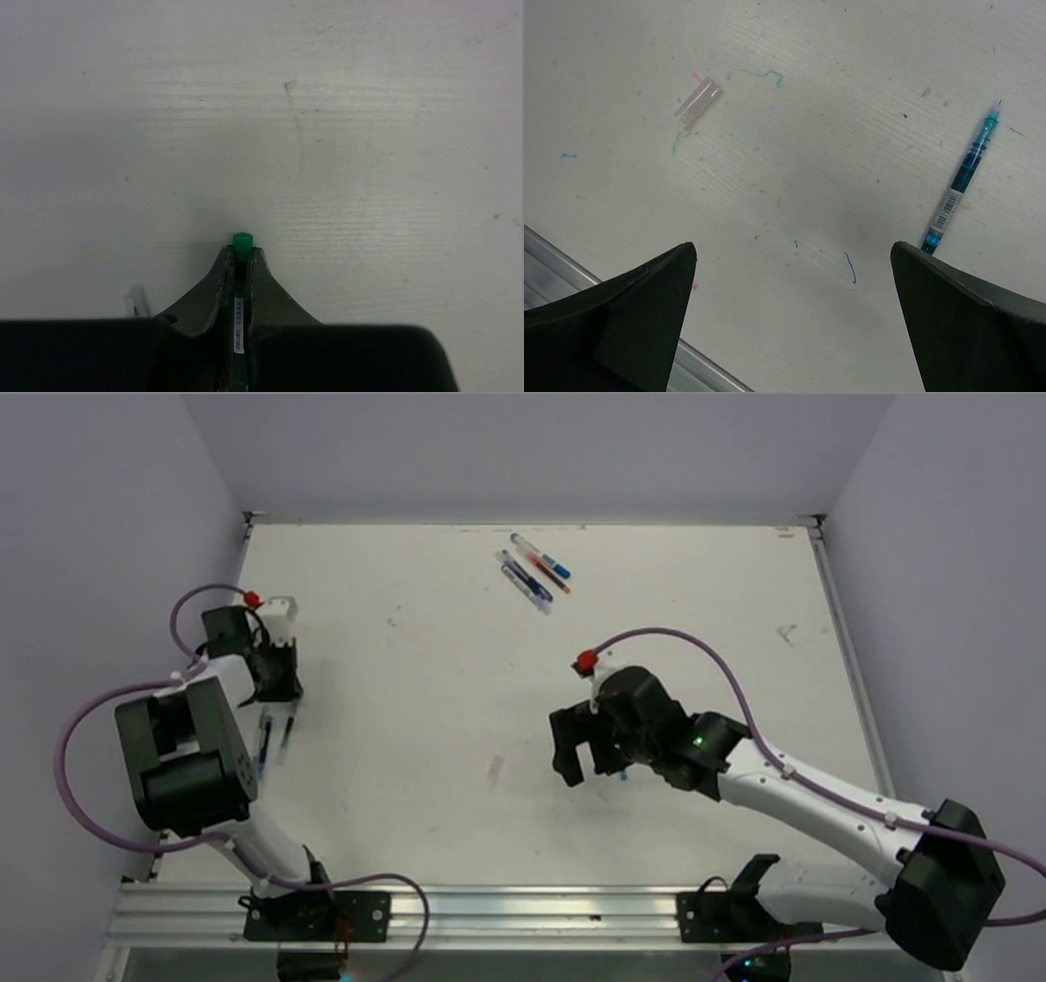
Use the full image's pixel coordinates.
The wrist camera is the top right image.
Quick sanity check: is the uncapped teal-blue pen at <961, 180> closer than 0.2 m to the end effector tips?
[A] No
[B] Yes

B

